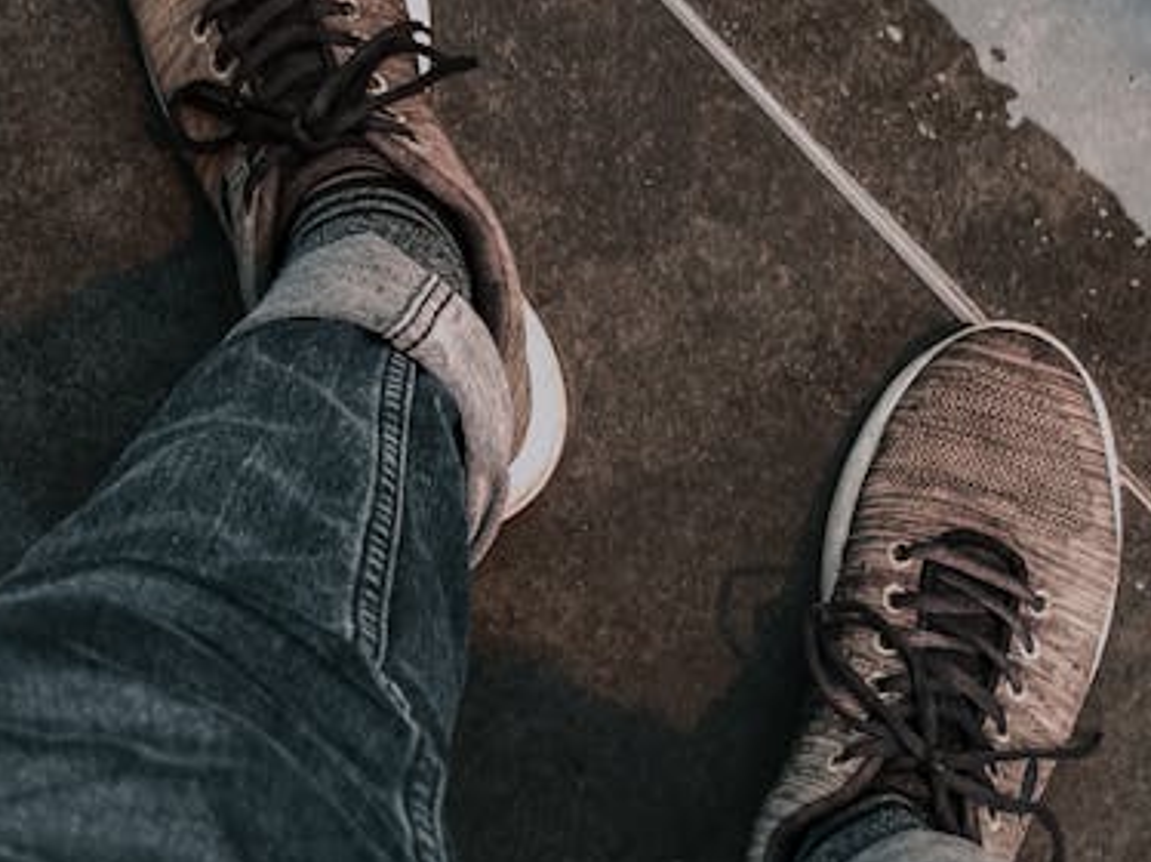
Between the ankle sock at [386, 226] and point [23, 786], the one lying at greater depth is the ankle sock at [386, 226].
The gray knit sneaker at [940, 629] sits 0.931 meters from the camera.
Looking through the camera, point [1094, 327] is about 0.958 meters away.
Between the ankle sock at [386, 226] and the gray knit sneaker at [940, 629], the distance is 0.255 meters.
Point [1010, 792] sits 0.924 meters from the camera.
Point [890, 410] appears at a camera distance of 0.932 meters.
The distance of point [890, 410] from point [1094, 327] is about 0.089 meters.
